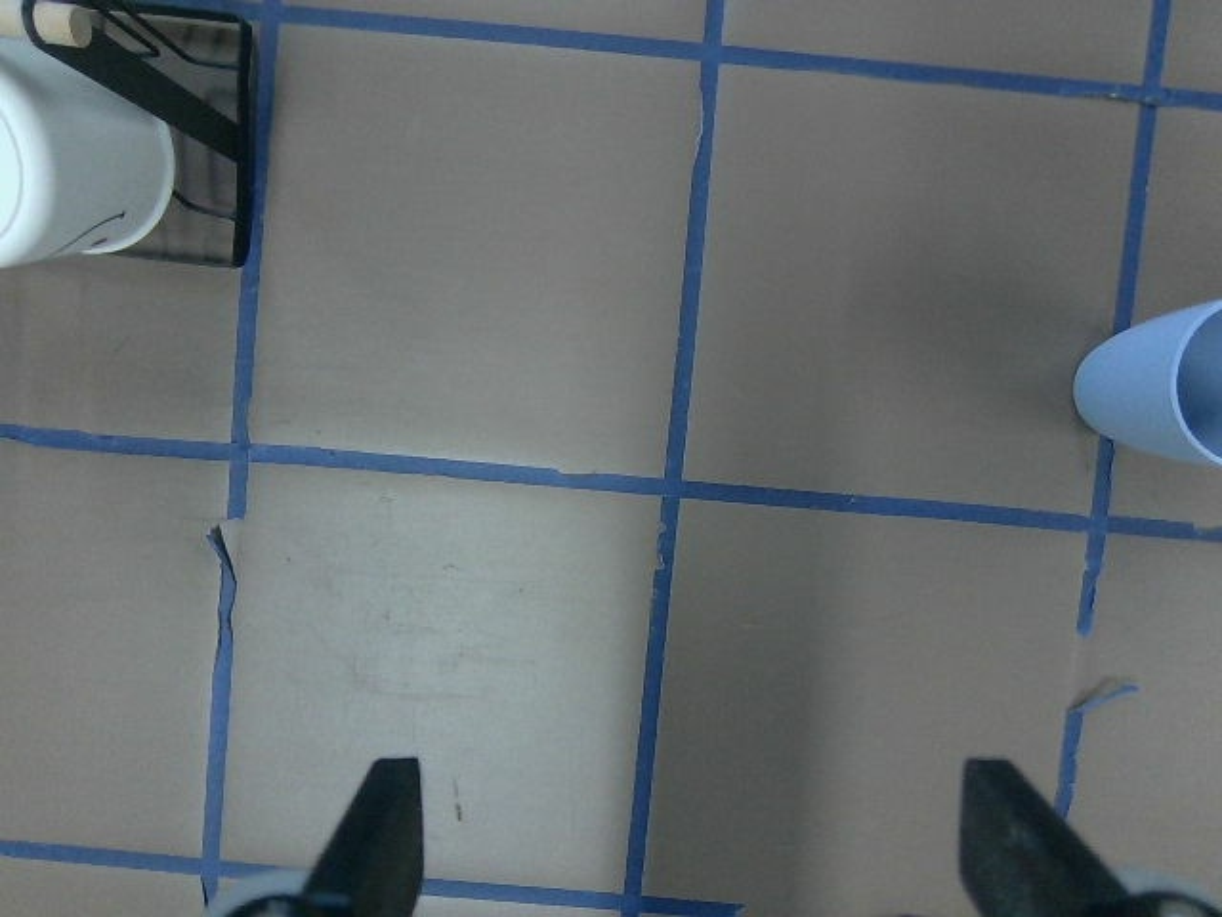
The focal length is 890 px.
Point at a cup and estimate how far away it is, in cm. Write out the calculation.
Pixel: (1148, 386)
Endpoints: (1147, 321), (1147, 451)
Apparent size = 451 - 321 = 130 px
True size ~ 6.3 cm
Depth = focal length * true size / apparent size = 890 * 6.3 / 130 = 43.1 cm
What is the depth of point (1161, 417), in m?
0.400
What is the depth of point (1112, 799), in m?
0.508
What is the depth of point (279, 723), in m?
0.503
